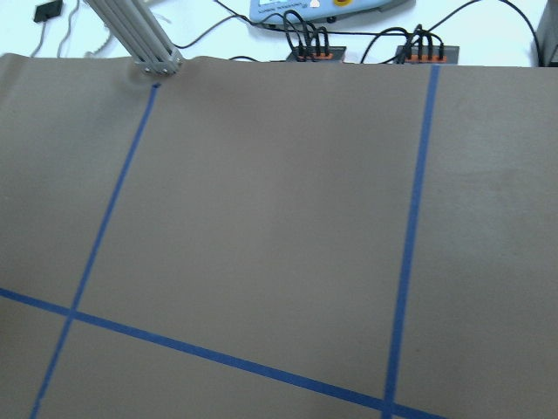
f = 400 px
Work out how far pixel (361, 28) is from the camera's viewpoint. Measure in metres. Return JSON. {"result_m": 0.686}
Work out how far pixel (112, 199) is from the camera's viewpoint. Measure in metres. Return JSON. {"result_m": 0.584}
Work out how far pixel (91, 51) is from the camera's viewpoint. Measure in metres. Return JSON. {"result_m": 0.914}
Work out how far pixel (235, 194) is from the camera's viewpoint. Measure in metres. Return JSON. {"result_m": 0.525}
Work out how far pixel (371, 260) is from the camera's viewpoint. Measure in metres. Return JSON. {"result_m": 0.440}
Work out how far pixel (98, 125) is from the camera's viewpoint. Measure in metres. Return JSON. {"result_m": 0.653}
